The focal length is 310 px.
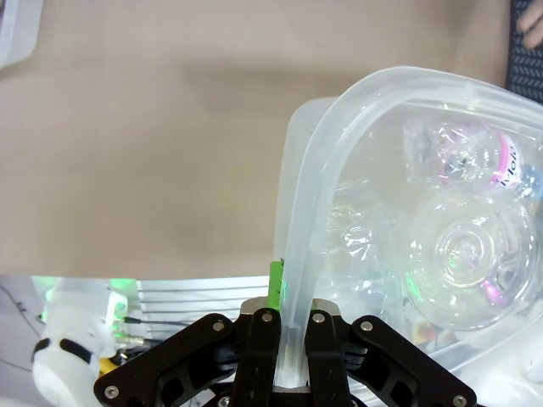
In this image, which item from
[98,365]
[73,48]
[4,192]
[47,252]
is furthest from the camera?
[98,365]

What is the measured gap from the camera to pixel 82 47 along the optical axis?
0.835 ft

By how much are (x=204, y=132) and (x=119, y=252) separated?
19.4cm

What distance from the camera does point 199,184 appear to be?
0.357 metres

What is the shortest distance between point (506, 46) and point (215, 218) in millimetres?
560

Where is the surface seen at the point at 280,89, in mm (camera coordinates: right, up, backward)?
(10, 134, -330)

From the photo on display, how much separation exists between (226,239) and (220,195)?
0.064 meters

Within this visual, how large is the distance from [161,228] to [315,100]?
24.4cm

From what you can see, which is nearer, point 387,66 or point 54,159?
point 54,159

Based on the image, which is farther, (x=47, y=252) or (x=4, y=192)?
(x=47, y=252)

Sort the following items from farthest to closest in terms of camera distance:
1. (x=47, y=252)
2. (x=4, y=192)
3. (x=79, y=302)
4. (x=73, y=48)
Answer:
1. (x=79, y=302)
2. (x=47, y=252)
3. (x=4, y=192)
4. (x=73, y=48)

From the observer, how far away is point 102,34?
25.5 cm

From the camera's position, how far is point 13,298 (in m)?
1.239

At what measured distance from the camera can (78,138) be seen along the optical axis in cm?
29.7

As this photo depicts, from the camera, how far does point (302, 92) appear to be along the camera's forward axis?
0.337 meters

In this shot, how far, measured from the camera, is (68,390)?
1.013 ft

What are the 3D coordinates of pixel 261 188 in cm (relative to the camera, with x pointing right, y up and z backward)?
(-1.2, 2.4, -37.9)

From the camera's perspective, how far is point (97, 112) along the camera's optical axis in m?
0.291

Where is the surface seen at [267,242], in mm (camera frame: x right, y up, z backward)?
(-5, -46, -416)

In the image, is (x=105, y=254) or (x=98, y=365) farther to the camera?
(x=98, y=365)

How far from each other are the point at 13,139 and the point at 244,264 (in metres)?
0.352

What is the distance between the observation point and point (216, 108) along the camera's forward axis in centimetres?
32.4

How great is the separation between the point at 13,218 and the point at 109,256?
15.2 cm
